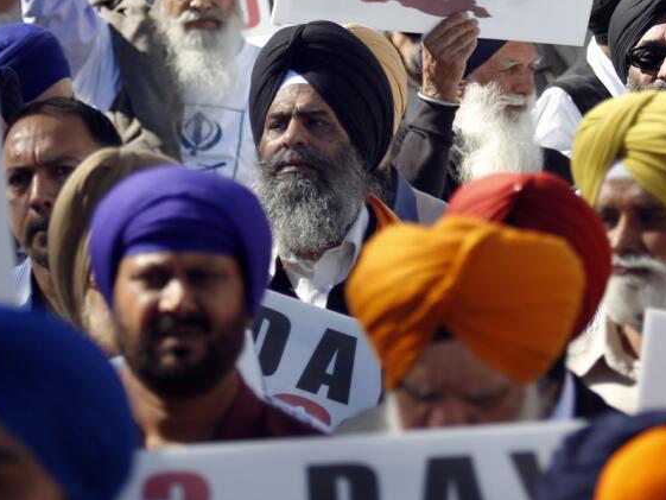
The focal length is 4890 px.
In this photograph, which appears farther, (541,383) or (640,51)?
(640,51)

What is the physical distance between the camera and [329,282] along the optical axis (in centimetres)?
1116

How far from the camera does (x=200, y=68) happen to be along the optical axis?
566 inches

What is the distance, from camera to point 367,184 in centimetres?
1169

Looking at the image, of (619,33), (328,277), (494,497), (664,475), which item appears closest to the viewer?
(664,475)

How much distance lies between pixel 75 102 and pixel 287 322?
4.27 ft

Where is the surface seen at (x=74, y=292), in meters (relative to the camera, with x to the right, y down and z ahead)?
(-0.48, 0.08, 9.04)

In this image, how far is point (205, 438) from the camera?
25.8 ft

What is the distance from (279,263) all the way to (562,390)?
10.2ft

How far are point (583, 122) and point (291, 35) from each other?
2.25 m

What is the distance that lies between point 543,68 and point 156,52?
7.72 ft

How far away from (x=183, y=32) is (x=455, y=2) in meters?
2.76

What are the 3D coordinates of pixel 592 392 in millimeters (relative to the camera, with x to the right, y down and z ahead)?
(457, 250, 8599)

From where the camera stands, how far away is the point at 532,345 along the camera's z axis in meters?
7.50

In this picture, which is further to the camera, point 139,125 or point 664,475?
point 139,125

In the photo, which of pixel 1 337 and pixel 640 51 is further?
pixel 640 51

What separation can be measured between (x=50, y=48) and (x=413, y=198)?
0.98 meters

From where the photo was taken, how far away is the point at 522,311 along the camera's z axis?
7.47m

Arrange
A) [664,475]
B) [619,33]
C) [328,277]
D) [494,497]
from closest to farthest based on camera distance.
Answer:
[664,475] < [494,497] < [328,277] < [619,33]

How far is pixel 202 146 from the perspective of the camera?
46.1ft

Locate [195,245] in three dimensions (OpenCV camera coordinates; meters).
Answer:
(-0.22, -0.01, 7.81)

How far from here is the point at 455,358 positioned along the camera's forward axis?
7.44 m

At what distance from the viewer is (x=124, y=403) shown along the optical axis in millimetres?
6283
